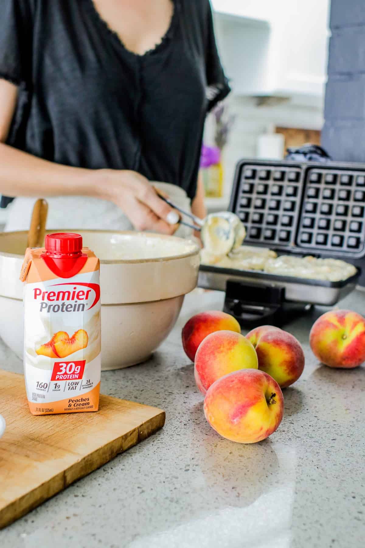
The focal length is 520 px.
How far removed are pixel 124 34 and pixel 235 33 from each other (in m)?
2.33

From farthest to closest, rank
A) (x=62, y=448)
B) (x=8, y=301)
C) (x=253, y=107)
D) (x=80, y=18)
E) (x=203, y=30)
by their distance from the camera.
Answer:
(x=253, y=107) > (x=203, y=30) > (x=80, y=18) > (x=8, y=301) > (x=62, y=448)

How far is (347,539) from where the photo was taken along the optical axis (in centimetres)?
42

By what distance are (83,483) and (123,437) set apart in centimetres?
7

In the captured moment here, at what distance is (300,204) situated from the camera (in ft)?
4.77

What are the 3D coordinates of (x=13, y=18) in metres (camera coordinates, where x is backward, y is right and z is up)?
(-1.14, -0.37, 0.56)

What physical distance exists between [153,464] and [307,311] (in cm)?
74

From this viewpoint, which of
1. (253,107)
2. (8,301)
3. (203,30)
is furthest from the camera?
(253,107)

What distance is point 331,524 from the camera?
1.45ft

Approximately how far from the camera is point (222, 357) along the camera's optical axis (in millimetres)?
622

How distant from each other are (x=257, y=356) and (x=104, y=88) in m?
0.87

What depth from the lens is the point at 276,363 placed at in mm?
694

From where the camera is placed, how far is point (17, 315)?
0.70 metres

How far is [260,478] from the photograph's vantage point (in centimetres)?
51

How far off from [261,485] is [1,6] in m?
1.14

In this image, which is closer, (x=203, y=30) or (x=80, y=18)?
(x=80, y=18)

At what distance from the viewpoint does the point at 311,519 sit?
1.46 ft

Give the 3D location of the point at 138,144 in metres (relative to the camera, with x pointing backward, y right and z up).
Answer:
(-1.37, -0.12, 0.34)

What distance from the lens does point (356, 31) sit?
1.58 m

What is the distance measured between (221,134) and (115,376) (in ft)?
9.78

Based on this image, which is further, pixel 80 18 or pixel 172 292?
pixel 80 18

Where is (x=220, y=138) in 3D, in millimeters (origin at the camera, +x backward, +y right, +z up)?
(-3520, 256, 920)

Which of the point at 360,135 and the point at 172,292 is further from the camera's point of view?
the point at 360,135
